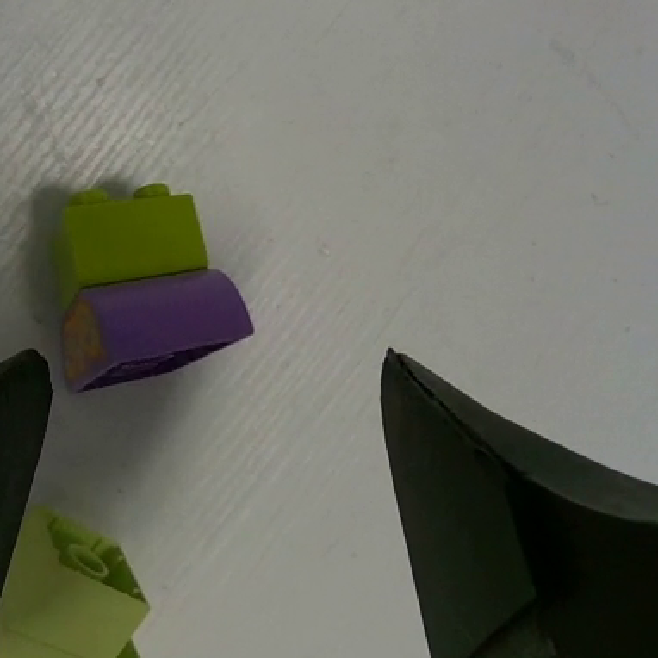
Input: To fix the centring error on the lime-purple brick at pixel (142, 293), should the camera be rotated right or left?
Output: left
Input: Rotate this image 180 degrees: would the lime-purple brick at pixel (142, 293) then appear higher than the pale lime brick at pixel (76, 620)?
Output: no
